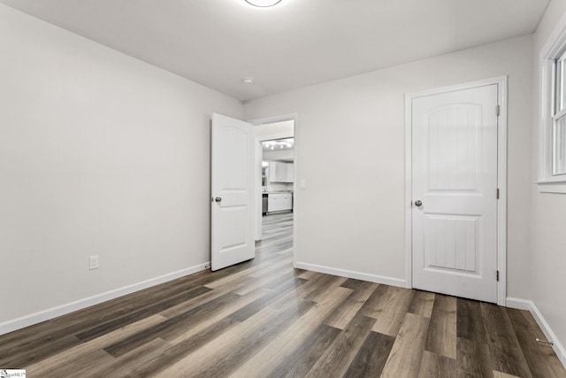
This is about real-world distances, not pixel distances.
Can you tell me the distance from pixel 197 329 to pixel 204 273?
4.70ft

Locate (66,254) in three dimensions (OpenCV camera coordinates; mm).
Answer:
(-1816, 550, 2322)

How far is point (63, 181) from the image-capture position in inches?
90.6

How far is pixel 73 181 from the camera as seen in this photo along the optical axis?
2.37 metres

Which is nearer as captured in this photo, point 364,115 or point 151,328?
point 151,328

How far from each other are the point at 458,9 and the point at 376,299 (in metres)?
2.48

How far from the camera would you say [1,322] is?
1984 mm

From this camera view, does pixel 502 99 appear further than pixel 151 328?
Yes

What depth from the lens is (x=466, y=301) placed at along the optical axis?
102 inches

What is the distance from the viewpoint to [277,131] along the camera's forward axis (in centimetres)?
546

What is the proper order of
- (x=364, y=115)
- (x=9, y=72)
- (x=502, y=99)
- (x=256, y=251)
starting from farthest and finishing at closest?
(x=256, y=251) > (x=364, y=115) > (x=502, y=99) > (x=9, y=72)

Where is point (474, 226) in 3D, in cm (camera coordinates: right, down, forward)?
(180, 35, 260)

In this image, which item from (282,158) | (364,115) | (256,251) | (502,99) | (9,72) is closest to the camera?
(9,72)

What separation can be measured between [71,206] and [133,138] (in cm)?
85

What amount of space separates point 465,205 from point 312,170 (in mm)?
1697

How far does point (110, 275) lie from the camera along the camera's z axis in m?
2.62

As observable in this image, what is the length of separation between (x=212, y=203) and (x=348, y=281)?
6.25 feet

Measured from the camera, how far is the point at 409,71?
293cm

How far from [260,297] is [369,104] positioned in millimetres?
2395

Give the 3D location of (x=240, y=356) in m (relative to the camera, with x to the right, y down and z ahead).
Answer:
(-0.27, 1.05, 1.74)

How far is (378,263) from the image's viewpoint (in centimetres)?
309

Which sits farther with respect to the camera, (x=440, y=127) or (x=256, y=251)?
(x=256, y=251)

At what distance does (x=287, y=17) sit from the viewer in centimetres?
214
